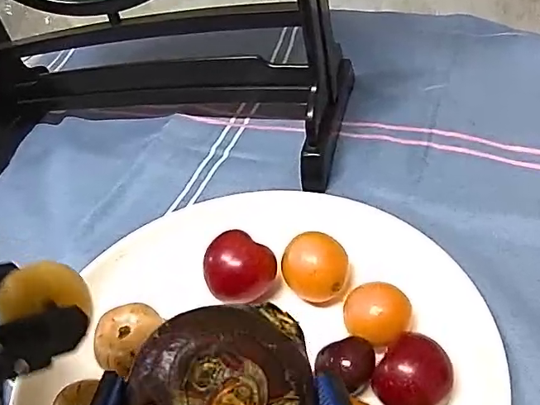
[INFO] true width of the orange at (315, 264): 1.5in.
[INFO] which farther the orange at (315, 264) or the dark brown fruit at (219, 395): The orange.
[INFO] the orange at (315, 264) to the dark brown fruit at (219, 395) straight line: 6.8in.
